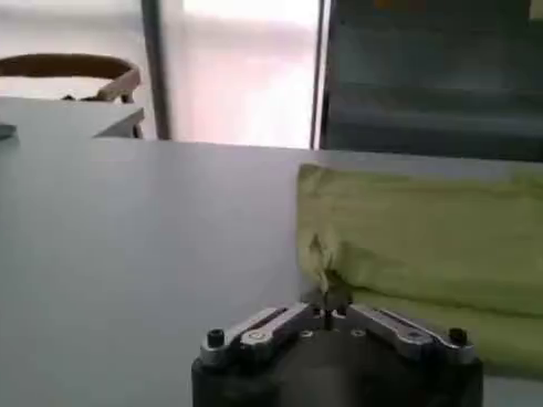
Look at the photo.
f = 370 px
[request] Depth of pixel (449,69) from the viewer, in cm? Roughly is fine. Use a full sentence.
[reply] The camera sees pixel (449,69) at a depth of 127 centimetres.
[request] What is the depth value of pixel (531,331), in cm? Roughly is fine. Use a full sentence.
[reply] From where the picture was taken, pixel (531,331) is about 22 centimetres away.
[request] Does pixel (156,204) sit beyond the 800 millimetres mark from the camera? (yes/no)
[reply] no
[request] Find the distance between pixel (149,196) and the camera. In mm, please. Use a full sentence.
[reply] From the viewpoint of this photo, pixel (149,196) is 387 millimetres away.
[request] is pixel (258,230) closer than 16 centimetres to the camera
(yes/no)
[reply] no
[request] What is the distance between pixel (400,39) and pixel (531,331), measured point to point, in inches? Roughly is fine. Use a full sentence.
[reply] The distance of pixel (400,39) from pixel (531,331) is about 49 inches.
